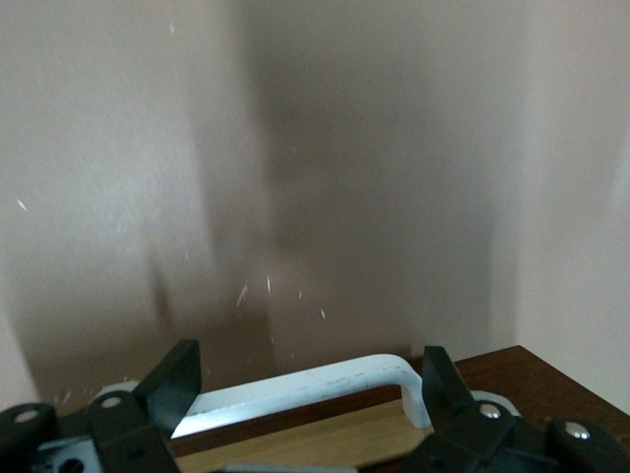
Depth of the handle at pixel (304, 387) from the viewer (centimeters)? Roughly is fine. around 16 cm
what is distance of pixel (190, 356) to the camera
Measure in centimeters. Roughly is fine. around 14 cm
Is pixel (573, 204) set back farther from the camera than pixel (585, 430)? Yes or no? yes
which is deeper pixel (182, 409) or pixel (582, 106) pixel (582, 106)
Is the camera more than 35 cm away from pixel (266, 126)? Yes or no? no
